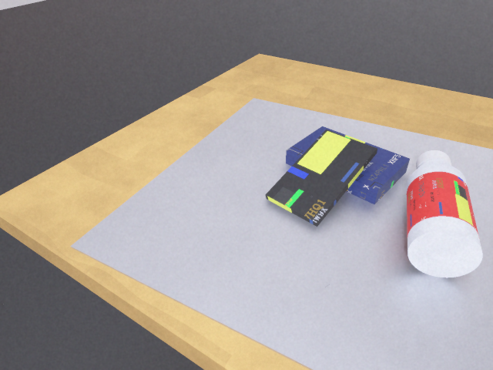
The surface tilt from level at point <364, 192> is 90°.
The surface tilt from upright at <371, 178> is 90°.
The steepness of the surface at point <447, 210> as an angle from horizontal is 6°.
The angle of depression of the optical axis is 38°.
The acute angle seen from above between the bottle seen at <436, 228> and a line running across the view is 72°.
